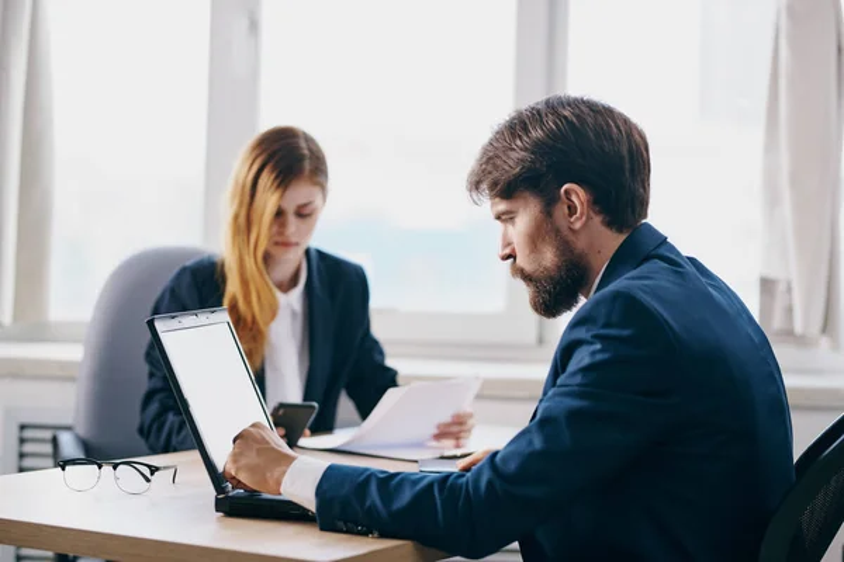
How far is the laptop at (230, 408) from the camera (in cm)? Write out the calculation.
Endpoints: (179, 312), (269, 519)
True span ~ 31.1 cm
Apparent span = sqrt((269 - 179)**2 + (519 - 312)**2) = 226 px
Focal length ~ 1090 px
Distance = focal length * true span / apparent span = 1090 * 31.1 / 226 = 150.0 cm
